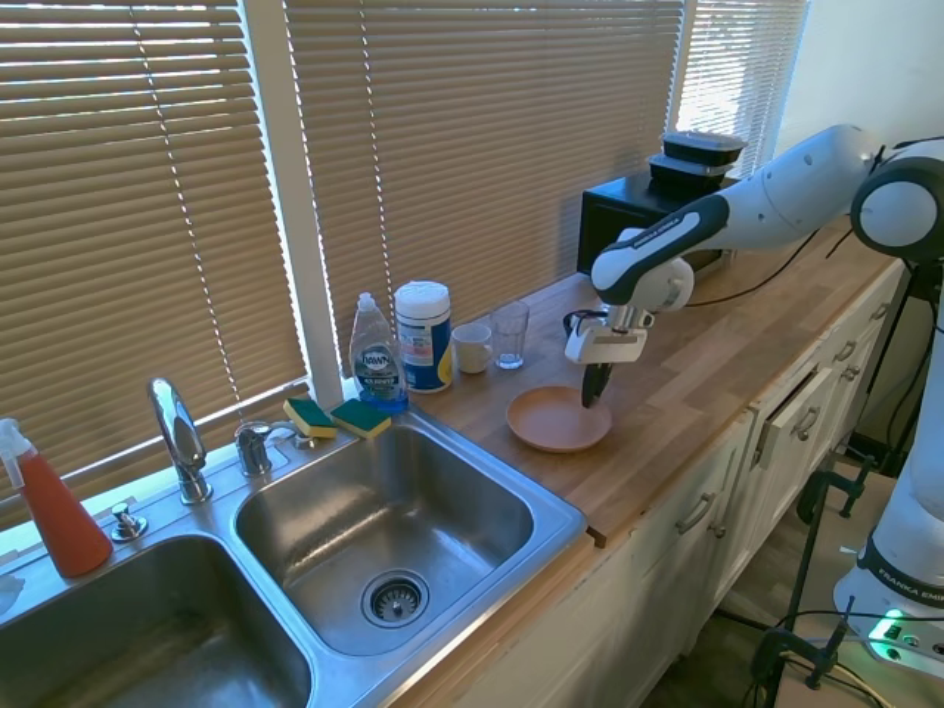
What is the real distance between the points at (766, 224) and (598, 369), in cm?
41.8
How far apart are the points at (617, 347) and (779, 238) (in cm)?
38.0
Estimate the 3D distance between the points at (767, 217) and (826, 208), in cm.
6.7
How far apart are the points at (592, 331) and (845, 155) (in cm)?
46.3
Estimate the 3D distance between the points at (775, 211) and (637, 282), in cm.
21.7
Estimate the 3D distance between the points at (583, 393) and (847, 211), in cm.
54.3
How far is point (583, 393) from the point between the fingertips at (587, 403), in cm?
2.8
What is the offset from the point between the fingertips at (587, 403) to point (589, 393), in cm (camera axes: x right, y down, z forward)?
-0.2, -2.2, -2.7
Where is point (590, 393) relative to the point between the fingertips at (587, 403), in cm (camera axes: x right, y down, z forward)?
0.0, -2.2, -2.8
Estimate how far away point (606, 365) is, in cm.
113.0
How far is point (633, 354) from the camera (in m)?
1.160
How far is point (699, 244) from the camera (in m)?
0.831
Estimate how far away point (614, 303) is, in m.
0.947
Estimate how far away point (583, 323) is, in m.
1.047
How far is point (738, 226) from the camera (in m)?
0.795
